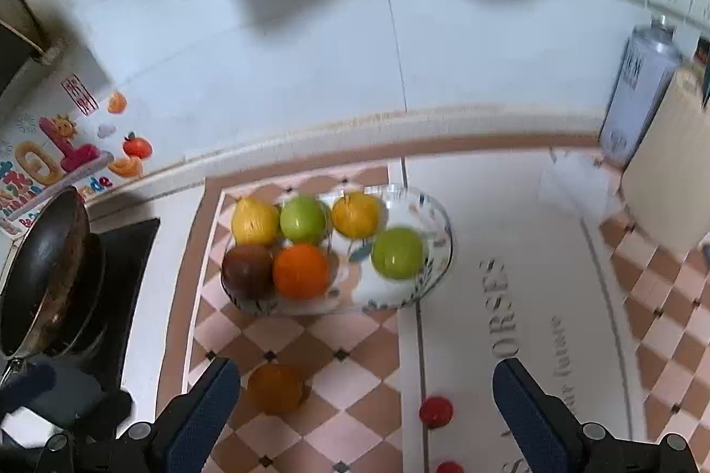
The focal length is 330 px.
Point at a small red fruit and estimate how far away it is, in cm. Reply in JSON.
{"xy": [135, 146], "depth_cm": 44.3}
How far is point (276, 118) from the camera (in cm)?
43.9
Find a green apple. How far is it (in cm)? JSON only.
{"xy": [398, 248], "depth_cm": 32.6}
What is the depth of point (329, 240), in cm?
40.4
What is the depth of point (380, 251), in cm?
33.1
